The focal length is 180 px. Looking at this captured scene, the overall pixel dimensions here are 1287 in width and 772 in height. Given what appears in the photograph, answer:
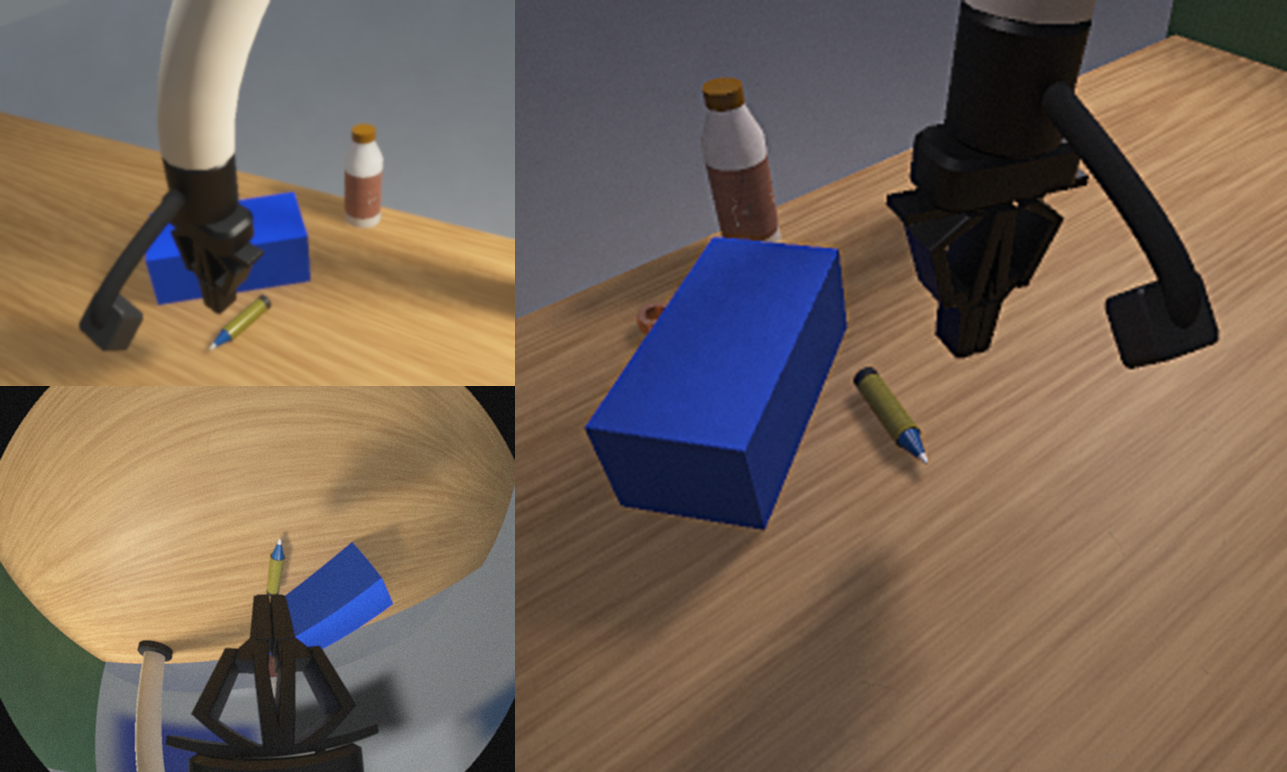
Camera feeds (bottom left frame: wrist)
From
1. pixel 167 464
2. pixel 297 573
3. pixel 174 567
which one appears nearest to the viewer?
pixel 167 464

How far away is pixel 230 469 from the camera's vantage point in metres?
0.137

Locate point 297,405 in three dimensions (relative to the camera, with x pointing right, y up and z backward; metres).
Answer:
(0.035, 0.152, -0.097)

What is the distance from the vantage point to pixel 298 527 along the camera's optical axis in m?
0.189

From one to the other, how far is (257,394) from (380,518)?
206 millimetres

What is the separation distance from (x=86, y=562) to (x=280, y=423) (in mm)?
295

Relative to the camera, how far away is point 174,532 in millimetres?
173

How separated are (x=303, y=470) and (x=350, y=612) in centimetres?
17.3

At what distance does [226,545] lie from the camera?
19.4 centimetres

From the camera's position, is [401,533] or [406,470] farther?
[401,533]

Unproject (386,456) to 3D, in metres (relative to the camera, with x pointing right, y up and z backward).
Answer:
(0.148, 0.140, -0.129)

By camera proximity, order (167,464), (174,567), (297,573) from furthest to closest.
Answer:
(297,573) > (174,567) > (167,464)

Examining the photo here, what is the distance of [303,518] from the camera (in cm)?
18.3

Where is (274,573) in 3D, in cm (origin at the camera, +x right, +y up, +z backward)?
(2.1, 0.7, -21.0)

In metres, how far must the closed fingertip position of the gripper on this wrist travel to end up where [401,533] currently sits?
0.254

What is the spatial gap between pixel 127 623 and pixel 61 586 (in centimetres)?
16.6

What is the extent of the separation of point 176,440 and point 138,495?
0.215ft

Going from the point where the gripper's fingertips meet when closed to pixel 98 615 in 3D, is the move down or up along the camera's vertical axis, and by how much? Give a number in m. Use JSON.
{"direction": "down", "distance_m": 0.056}

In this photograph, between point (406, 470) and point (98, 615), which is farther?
point (98, 615)

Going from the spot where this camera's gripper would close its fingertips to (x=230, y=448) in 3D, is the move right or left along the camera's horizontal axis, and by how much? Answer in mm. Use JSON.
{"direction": "left", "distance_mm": 32}

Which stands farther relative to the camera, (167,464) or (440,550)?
(440,550)

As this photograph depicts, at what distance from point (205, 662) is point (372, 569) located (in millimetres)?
2725

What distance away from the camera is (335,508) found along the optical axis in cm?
17.6

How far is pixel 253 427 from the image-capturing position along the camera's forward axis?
0.368ft

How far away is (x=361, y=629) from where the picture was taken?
92.80 inches

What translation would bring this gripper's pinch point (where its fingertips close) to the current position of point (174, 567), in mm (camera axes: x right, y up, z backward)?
(-114, 34, -78)

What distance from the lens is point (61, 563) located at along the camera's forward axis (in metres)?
0.158
